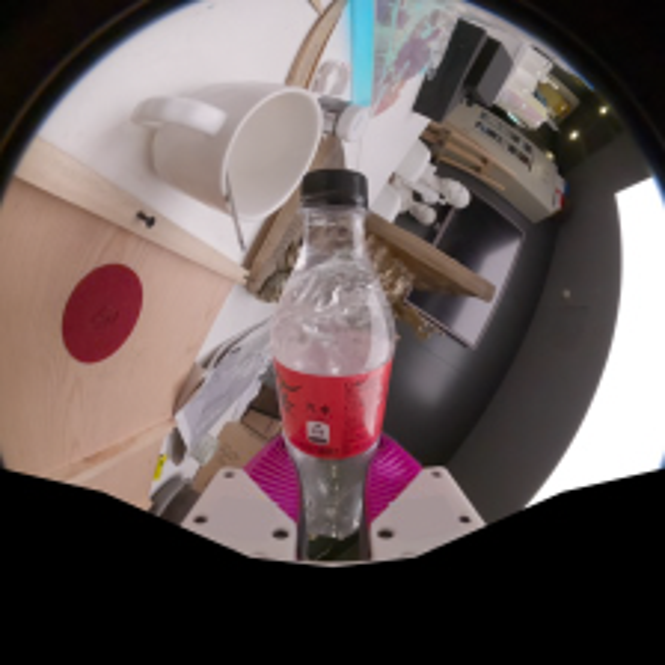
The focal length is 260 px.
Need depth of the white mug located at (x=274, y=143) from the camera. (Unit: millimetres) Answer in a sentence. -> In this image, the depth of the white mug located at (x=274, y=143) is roughly 146 mm.
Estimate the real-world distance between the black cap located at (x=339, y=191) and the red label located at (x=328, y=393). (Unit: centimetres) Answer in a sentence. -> Measured point to point, the black cap located at (x=339, y=191) and the red label located at (x=328, y=393) are 7.2 cm apart.
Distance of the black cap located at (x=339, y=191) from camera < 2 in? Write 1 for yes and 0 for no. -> 0
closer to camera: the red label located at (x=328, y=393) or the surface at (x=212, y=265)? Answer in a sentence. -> Looking at the red label located at (x=328, y=393) and the surface at (x=212, y=265), what sits nearer the lens is the red label located at (x=328, y=393).
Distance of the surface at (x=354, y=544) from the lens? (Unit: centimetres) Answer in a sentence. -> The camera sees the surface at (x=354, y=544) at a depth of 280.3 cm.
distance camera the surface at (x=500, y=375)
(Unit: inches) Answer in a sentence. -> From where the picture was taken, the surface at (x=500, y=375) is about 93.0 in away.
